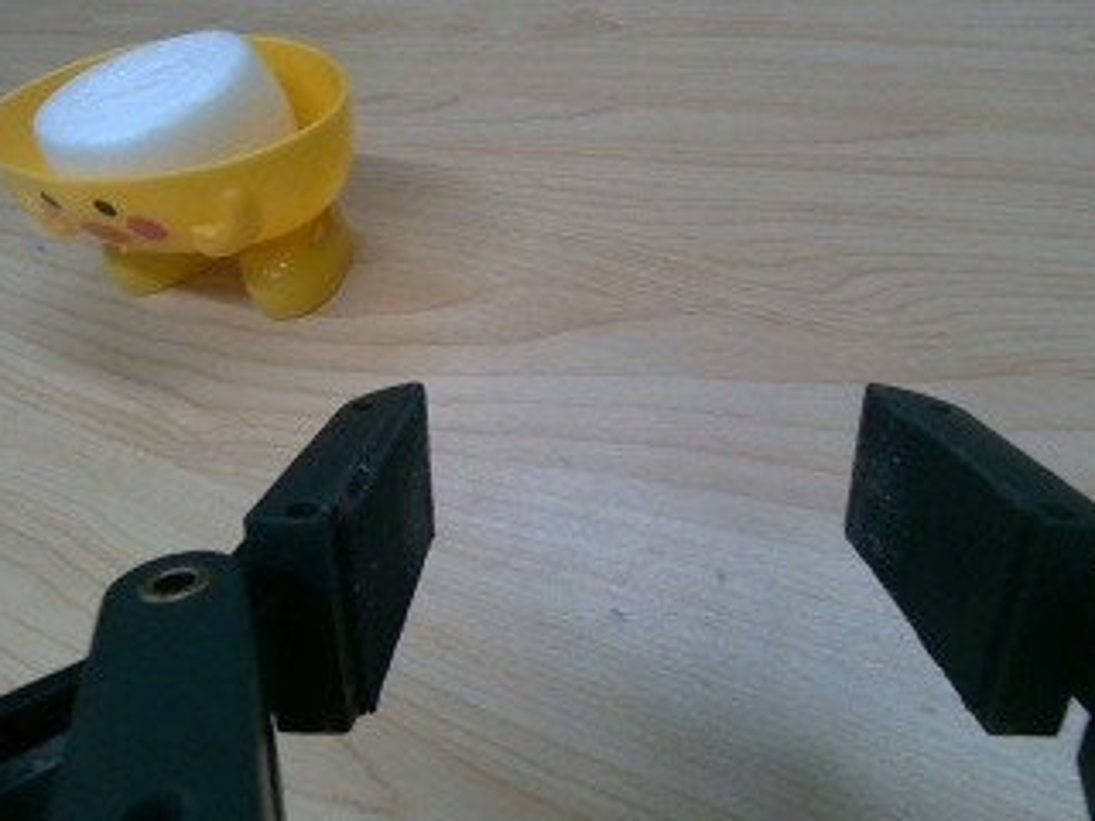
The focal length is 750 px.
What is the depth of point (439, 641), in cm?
15.5
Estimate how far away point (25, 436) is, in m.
0.213
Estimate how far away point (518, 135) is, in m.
0.271
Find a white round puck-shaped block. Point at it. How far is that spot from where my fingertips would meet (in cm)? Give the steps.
Where the fingertips would meet: at (638, 467), depth: about 11.2 cm
White round puck-shaped block: at (176, 107), depth: about 19.0 cm
Ahead = object depth - fingertip depth = 19.0 - 11.2 = 7.8 cm
Right of the fingertips: about -11.3 cm
Down from the fingertips: about -8.7 cm
Distance = sqrt(ahead^2 + right^2 + down^2) = sqrt(7.8^2 + (-11.3)^2 + (-8.7)^2) = 16.3 cm
